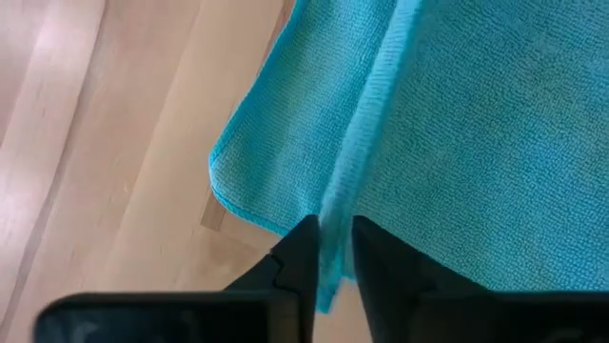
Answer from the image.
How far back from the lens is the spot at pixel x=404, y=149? 0.145 metres
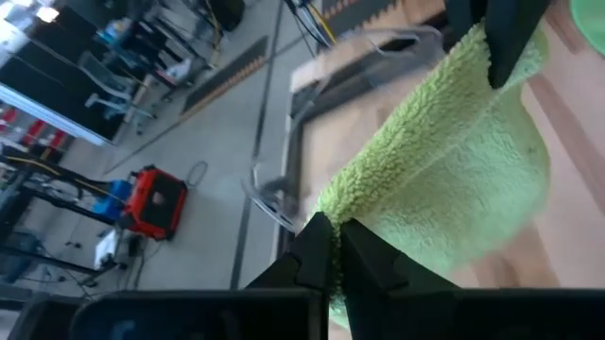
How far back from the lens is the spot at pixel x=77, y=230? 3.638 metres
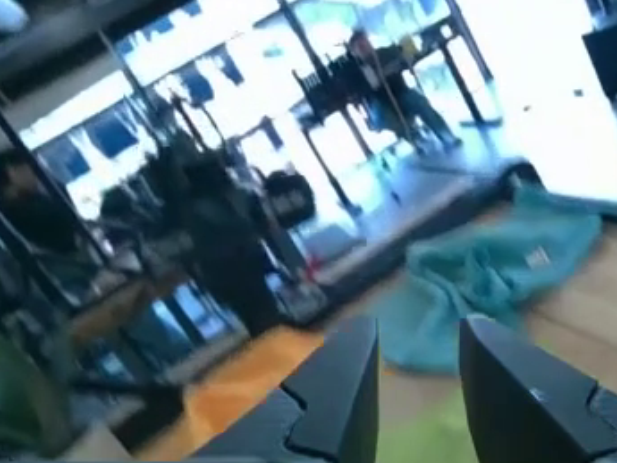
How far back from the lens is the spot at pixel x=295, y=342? 0.705 metres
